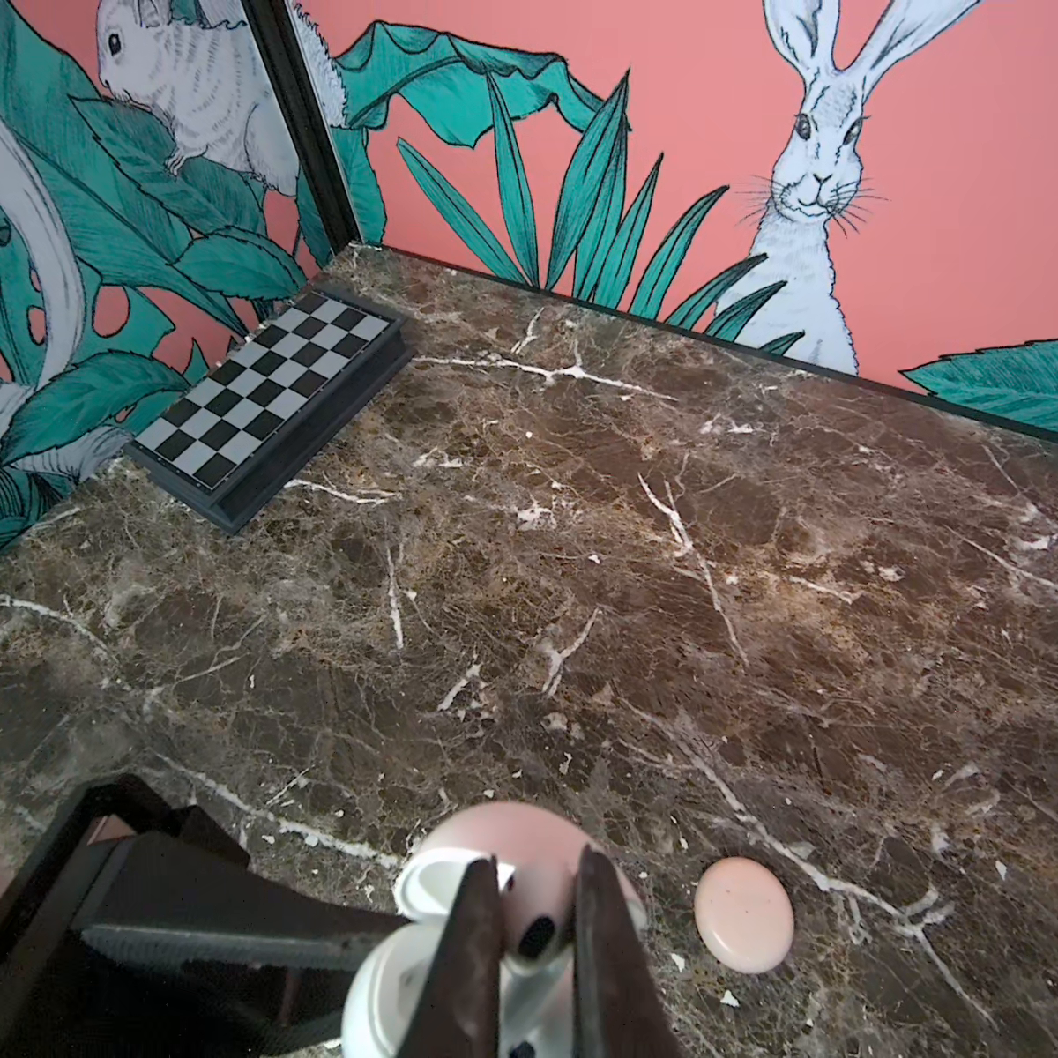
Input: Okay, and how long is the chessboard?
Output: It's 24.7 cm long.
